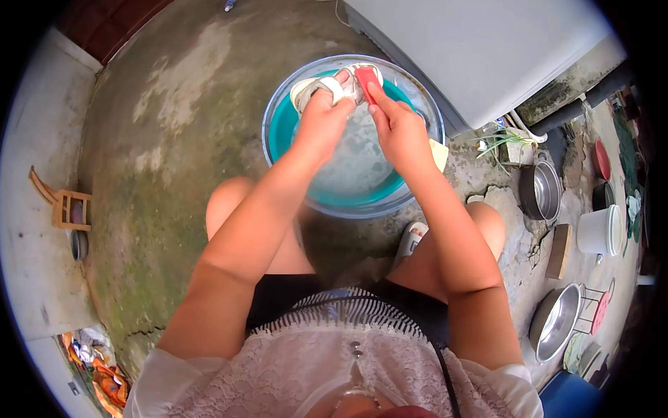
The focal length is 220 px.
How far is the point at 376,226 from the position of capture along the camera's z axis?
2.633 ft

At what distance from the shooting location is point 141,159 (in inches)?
33.91

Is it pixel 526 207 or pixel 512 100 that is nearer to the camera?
pixel 512 100

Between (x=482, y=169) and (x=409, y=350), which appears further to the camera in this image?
(x=482, y=169)

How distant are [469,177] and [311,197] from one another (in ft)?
2.287

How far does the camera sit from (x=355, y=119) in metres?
0.549

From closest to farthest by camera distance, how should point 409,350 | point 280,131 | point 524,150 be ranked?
point 409,350
point 280,131
point 524,150

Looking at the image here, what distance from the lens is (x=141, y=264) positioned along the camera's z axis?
0.801 meters

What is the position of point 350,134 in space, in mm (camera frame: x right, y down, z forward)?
(44, -190, 538)

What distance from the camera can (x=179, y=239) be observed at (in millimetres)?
807

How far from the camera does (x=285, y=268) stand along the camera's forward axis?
39.2cm

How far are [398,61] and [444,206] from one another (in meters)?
0.762

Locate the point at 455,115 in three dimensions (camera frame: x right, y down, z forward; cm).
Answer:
(43.3, -32.9, 63.7)

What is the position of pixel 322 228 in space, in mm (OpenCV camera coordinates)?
(-43, 72, 798)

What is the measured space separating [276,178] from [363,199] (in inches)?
12.10

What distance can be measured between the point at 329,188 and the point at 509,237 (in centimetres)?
90.4

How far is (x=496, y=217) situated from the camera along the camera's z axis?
12.60 inches

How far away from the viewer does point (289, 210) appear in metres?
0.309

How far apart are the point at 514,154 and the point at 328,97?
0.974 m

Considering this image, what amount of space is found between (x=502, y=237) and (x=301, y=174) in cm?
38.2

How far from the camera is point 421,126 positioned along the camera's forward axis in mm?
280

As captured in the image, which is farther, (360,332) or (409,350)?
(360,332)

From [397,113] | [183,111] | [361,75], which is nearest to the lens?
[397,113]
